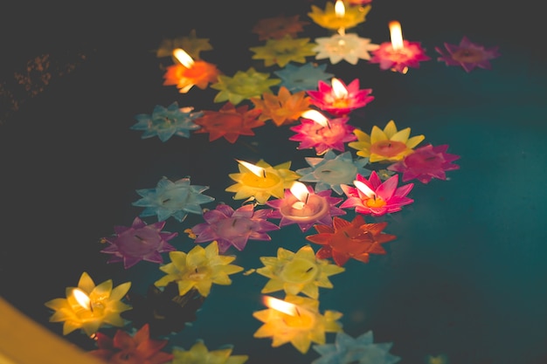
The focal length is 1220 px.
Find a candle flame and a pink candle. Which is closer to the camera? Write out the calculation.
Candle flame: at (280, 305), depth ≈ 100.6 cm
Pink candle: at (398, 52), depth ≈ 129.9 cm
Depths: 100.6 < 129.9
Answer: candle flame
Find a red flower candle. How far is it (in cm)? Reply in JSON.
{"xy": [322, 133], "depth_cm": 119.2}
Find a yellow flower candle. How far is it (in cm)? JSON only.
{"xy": [295, 322], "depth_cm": 99.8}
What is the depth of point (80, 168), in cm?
117.6
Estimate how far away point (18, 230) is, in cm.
110.8
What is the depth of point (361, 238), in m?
1.07
